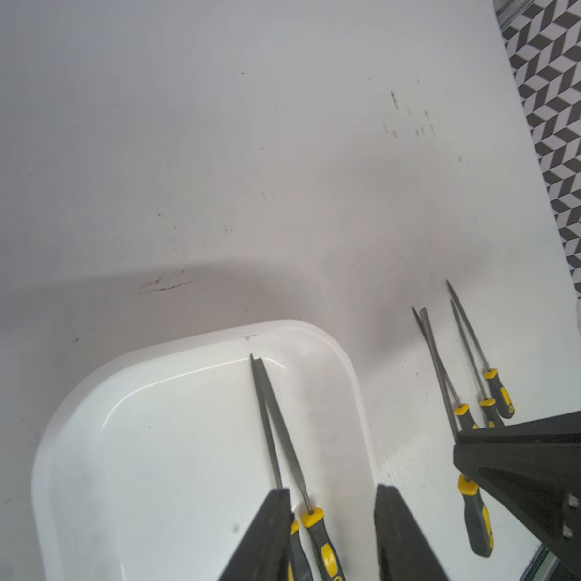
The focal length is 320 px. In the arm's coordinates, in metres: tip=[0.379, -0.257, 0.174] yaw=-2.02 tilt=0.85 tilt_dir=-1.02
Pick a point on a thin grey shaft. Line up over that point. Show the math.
Thin grey shaft: at (262, 372)
Going straight down, the gripper lands at: (189, 423)
Offset right in the image ≈ 0.055 m
Offset up in the image ≈ 0.034 m
Image right, in the arm's axes = (cos(yaw), sin(yaw)) = (cos(-2.02), sin(-2.02)) = (-0.434, -0.901)
Image up, in the arm's axes = (-sin(yaw), cos(yaw)) = (0.901, -0.434)
Move = offset right · image right + offset up · image up = 0.055 · (-0.434, -0.901) + 0.034 · (0.901, -0.434) = (0.007, -0.064) m
New position = tip + move = (0.379, -0.257) + (0.007, -0.064) = (0.386, -0.321) m
Length of the move = √(0.007² + (-0.064)²) = 0.064 m
Lined up before moving (within 0.02 m)? 0.064 ≥ 0.02, so no
